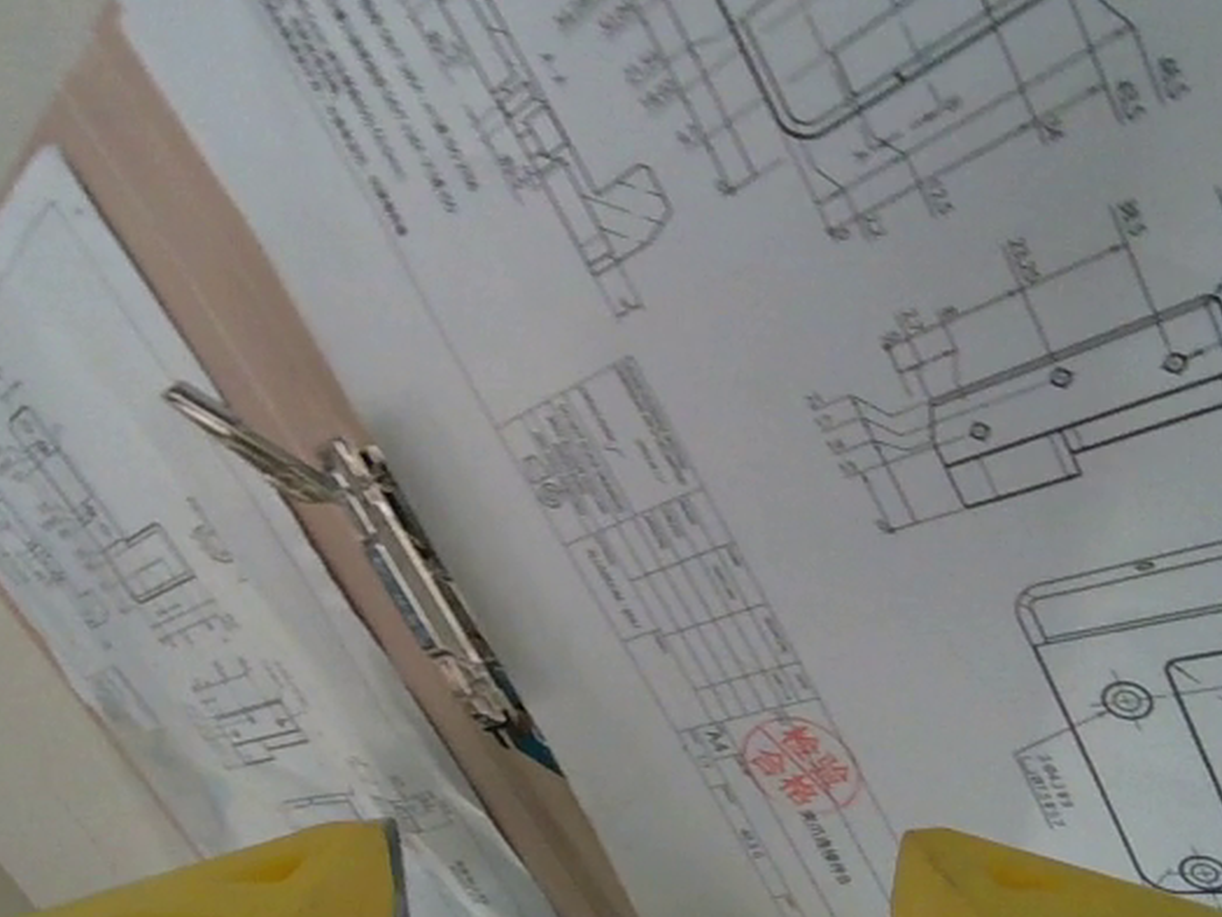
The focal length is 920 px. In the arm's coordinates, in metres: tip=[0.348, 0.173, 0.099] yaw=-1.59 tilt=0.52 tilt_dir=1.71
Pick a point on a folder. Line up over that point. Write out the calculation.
Folder: pixel (262, 306)
Spot straight below the gripper: (879, 523)
Error right in the image ≈ -0.142 m
Error up in the image ≈ 0.016 m
Image right, in the arm's axes = (cos(yaw), sin(yaw)) = (cos(-1.59), sin(-1.59)) = (-0.019, -1.000)
Image up, in the arm's axes = (-sin(yaw), cos(yaw)) = (1.000, -0.019)
Move = error right × image right + error up × image up = -0.142 × (-0.019, -1.000) + 0.016 × (1.000, -0.019) = (0.019, 0.142) m
Goal = tip + move = (0.348, 0.173) + (0.019, 0.142) = (0.367, 0.315) m
Distance to move = √(0.019² + 0.142²) = 0.143 m
Lined up before moving (within 0.02 m)? 0.143 ≥ 0.02, so no
